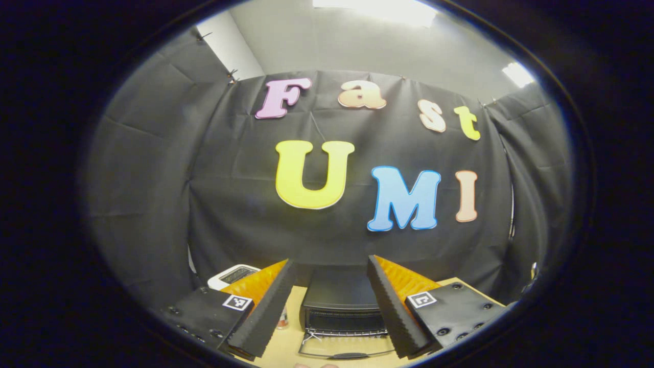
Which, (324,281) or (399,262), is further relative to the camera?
(399,262)

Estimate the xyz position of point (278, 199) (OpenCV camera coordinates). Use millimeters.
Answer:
(-209, 53, 668)

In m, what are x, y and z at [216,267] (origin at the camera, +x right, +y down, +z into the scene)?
(-0.602, 0.485, 0.631)

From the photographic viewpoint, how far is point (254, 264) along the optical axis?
2.122ft

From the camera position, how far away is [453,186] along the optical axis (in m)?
0.656

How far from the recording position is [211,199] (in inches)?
25.86

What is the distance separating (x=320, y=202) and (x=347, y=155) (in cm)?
25.6

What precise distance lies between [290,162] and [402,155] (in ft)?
1.683

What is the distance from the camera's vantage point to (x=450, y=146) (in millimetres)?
685

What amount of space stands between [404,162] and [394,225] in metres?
0.327

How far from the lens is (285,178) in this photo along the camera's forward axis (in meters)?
0.675

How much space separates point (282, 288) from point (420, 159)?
2.598ft

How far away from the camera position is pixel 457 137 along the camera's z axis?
0.691 metres

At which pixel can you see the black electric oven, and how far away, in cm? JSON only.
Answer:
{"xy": [344, 306], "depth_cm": 30.5}

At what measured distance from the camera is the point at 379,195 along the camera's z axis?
2.171 feet

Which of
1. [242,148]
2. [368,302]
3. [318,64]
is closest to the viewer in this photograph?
[368,302]

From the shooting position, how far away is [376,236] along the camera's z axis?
2.107 feet

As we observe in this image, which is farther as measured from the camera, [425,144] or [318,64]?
[318,64]
